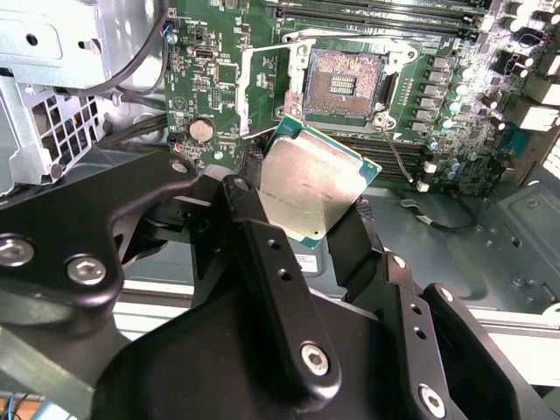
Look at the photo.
Query: Find the distance between point column 289, row 160 and the camera. Tell me briefly.
Result: The depth is 138 mm.
Query: Need the closer of point column 241, row 294 and point column 138, row 34 to the camera. Tell me briefly.
Result: Pretty sure it's point column 241, row 294.
Query: In this picture, how far from the camera is point column 517, row 40? Tell me briefly.
Result: Roughly 253 mm from the viewpoint.
Query: Please report the distance between the lens and point column 436, row 304. Tell me briefly.
Result: 109 mm or so.
Query: hey which is further back, point column 327, row 340 or point column 286, row 227
Tell me briefly.
Result: Probably point column 286, row 227.
